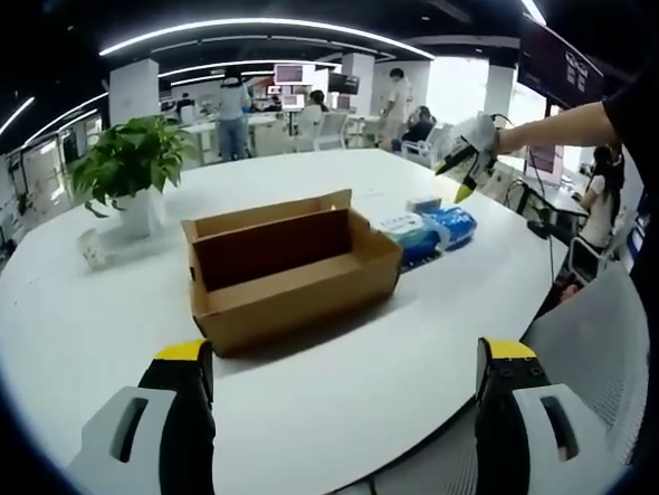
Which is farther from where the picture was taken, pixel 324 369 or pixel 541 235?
pixel 541 235

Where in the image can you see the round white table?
(75, 316)

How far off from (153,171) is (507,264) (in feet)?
2.67

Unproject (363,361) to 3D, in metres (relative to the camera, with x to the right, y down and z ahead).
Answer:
(0.042, 0.148, 0.279)

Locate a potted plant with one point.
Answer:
[131,165]

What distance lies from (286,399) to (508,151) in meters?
0.57

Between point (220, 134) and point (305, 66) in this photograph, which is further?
point (305, 66)

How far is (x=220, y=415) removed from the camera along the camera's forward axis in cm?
20.2

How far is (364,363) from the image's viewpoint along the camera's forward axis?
27.6 cm

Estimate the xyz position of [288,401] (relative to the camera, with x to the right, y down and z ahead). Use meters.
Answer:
(-0.049, 0.178, 0.229)

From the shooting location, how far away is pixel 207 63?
4.12m

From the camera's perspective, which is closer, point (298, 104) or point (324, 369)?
point (324, 369)

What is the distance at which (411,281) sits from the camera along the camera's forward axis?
1.329ft

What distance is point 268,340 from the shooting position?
0.29 m

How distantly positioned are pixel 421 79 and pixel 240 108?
4.99 meters

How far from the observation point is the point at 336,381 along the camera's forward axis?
25.5cm

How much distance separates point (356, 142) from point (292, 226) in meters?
4.20

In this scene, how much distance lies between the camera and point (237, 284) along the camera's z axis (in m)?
0.38

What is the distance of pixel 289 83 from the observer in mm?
2796

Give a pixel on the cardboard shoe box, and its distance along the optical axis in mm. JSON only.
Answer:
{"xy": [282, 274], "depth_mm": 407}
